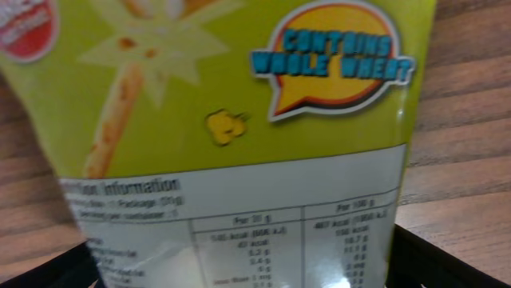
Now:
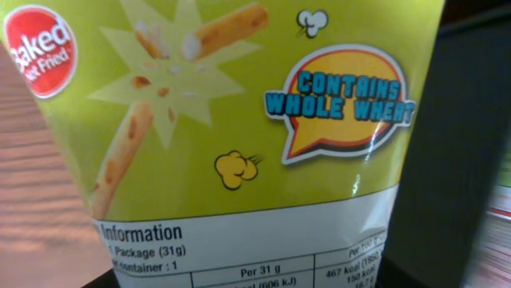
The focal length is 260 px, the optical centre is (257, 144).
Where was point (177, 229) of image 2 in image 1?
moved
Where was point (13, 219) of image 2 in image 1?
out of view
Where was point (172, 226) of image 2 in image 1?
moved
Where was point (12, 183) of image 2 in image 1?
out of view
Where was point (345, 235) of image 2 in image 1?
moved
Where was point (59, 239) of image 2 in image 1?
out of view
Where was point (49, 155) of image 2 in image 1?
out of view
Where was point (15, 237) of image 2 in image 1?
out of view
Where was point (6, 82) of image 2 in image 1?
out of view
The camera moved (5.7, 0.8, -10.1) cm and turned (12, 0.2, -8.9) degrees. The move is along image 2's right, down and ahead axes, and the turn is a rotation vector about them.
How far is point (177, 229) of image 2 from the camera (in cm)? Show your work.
Same point in image 1: it moved, so can't triangulate
Depth ≈ 5.8 cm
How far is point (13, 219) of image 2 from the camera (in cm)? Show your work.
Same point in image 1: out of view, so can't triangulate
Depth ≈ 19.6 cm
